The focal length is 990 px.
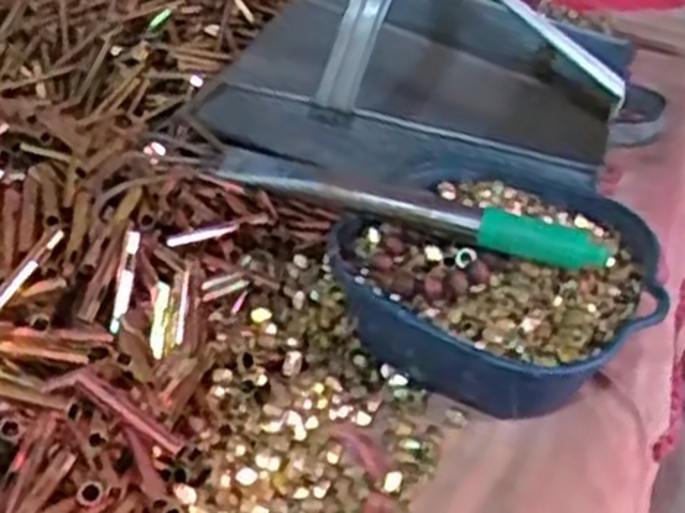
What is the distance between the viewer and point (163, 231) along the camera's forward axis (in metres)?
0.736

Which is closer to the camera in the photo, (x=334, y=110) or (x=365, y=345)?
(x=365, y=345)

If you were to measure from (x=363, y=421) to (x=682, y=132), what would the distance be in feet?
1.859

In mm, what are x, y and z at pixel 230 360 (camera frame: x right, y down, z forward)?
(-76, 70, 676)

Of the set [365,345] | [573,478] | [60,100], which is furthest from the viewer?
[60,100]

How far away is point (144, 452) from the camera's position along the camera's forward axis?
0.581m

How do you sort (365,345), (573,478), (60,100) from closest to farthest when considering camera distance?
(573,478), (365,345), (60,100)

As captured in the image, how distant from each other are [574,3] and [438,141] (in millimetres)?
660

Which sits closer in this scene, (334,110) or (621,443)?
(621,443)

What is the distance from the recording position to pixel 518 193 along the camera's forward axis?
2.513ft

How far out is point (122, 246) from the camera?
672 mm

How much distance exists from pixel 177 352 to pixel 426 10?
0.556 metres

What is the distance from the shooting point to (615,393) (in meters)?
0.686

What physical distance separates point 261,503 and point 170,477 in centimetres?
5.9

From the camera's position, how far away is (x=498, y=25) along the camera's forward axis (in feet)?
3.413

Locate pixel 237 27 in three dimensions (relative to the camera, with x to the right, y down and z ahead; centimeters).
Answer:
(-11.8, -26.0, 110.4)

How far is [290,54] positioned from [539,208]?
0.414m

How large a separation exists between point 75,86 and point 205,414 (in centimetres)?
53.6

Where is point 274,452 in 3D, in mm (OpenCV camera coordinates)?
(-43, 125, 640)

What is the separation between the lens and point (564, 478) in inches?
24.91

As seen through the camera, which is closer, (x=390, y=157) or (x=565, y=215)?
(x=565, y=215)

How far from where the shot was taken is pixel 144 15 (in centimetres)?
104.8

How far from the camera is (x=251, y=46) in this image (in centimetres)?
104.5
